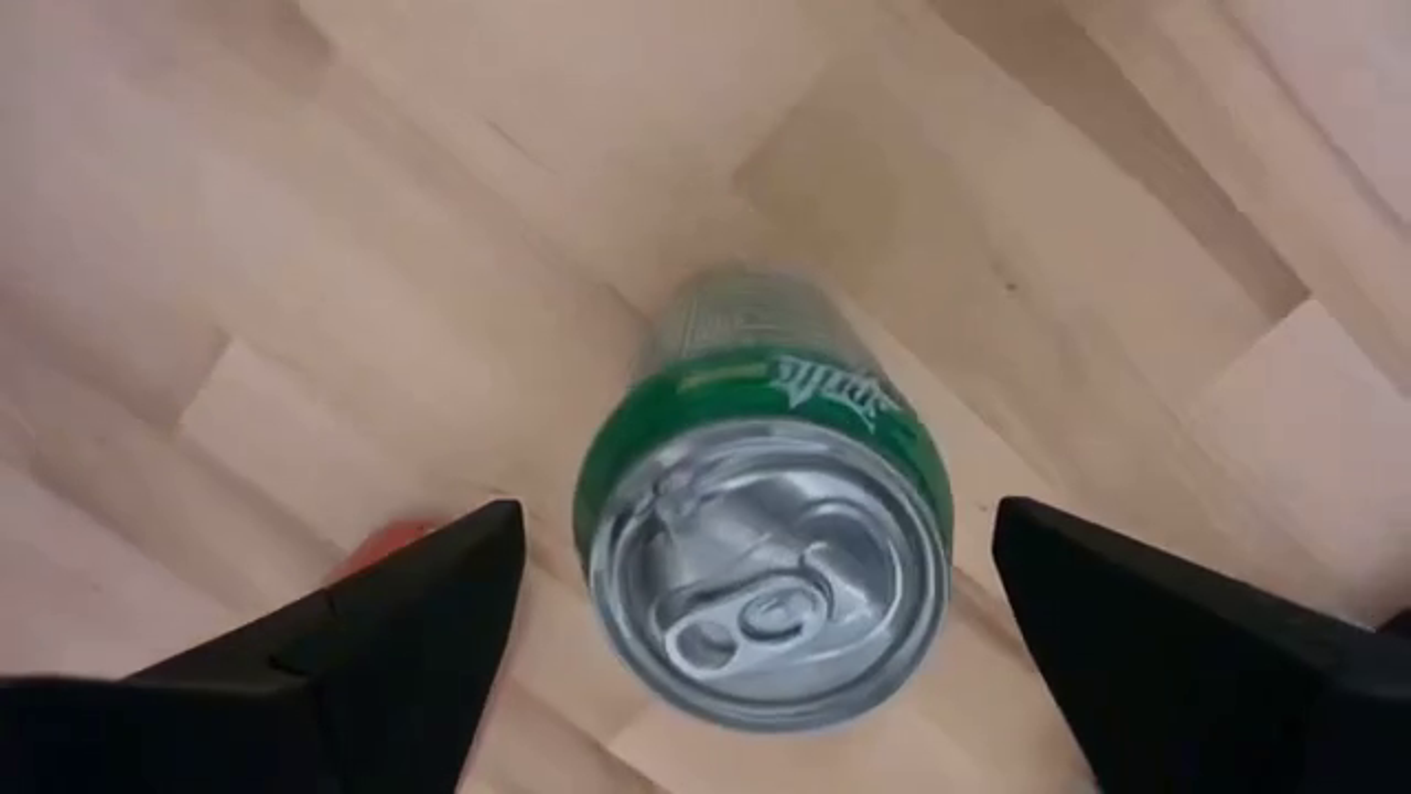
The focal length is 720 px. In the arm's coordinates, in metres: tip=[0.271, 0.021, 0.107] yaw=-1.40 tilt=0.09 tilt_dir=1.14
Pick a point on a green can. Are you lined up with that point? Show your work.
Green can: at (766, 554)
Going straight down, the gripper lands at: (769, 524)
Error right in the picture ≈ -0.001 m
Error up in the picture ≈ 0.002 m
Picture right, in the arm's axes = (cos(yaw), sin(yaw)) = (cos(-1.40), sin(-1.40)) = (0.170, -0.985)
Picture up, in the arm's axes = (-sin(yaw), cos(yaw)) = (0.985, 0.170)
Move = error right × picture right + error up × picture up = -0.001 × (0.170, -0.985) + 0.002 × (0.985, 0.170) = (0.002, 0.001) m
Goal = tip + move = (0.271, 0.021) + (0.002, 0.001) = (0.273, 0.022) m
Distance to move = √(0.002² + 0.001²) = 0.002 m
Lined up (within 0.02 m)? 0.002 < 0.02, so yes
